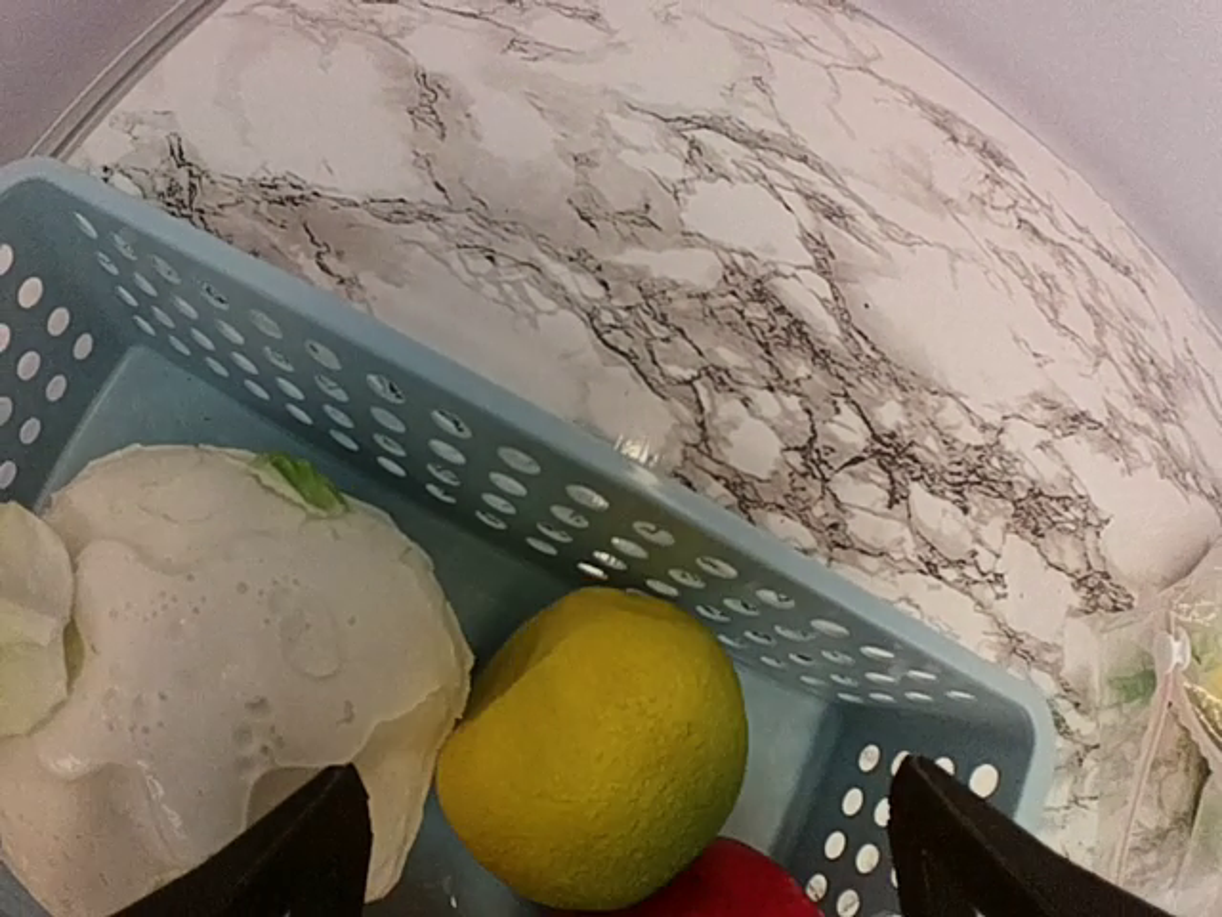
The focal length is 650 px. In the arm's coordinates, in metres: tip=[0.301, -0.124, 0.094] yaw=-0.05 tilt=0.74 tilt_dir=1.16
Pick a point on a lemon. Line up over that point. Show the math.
Lemon: pixel (592, 765)
Where the gripper would land: (593, 780)
Gap right in the image: about 0.000 m
Gap up in the image: about 0.003 m
Image right, in the arm's axes = (cos(yaw), sin(yaw)) = (cos(-0.05), sin(-0.05)) = (0.999, -0.050)
Image up, in the arm's axes = (-sin(yaw), cos(yaw)) = (0.050, 0.999)
Move = gap right * image right + gap up * image up = 0.000 * (0.999, -0.050) + 0.003 * (0.050, 0.999) = (0.000, 0.003) m
Goal = tip + move = (0.301, -0.124) + (0.000, 0.003) = (0.301, -0.121) m
Length of the move = sqrt(0.000^2 + 0.003^2) = 0.003 m
Lined up to begin with (within 0.02 m)? 0.003 < 0.02, so yes
